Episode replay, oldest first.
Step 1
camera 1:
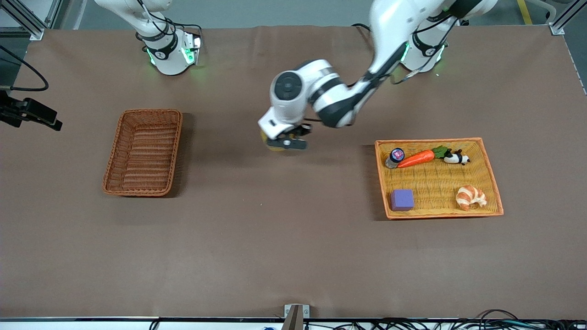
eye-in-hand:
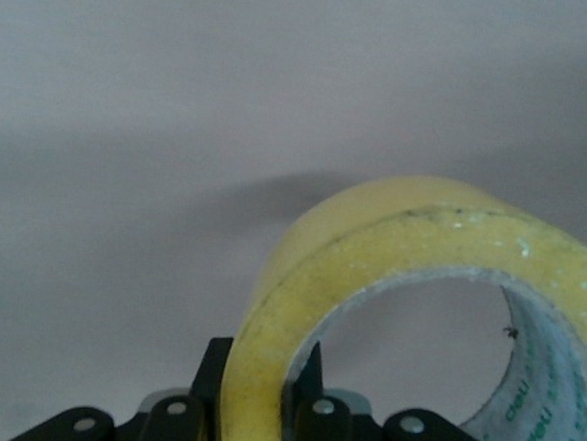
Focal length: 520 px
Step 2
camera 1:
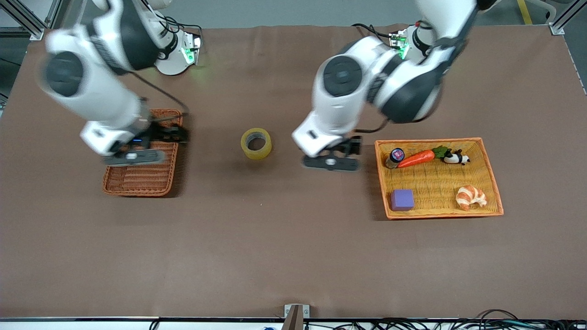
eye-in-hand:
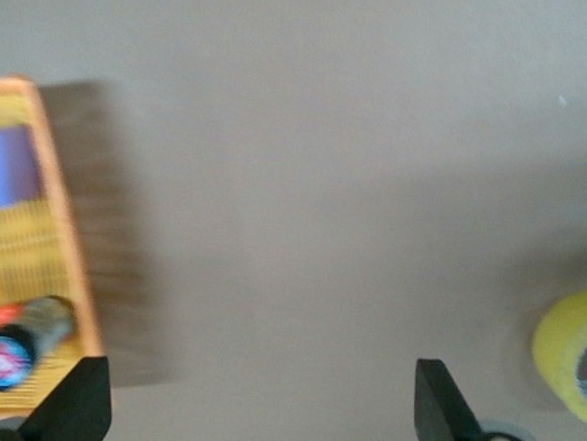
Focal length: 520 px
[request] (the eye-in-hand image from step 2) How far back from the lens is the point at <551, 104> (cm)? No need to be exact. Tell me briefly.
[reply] Maybe 44cm.
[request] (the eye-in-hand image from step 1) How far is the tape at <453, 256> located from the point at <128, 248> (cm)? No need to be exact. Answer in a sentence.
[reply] It's about 19cm.
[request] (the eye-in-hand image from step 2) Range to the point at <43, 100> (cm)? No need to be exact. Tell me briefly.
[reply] Estimated at 45cm.
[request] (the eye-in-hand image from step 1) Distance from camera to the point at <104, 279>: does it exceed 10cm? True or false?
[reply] true
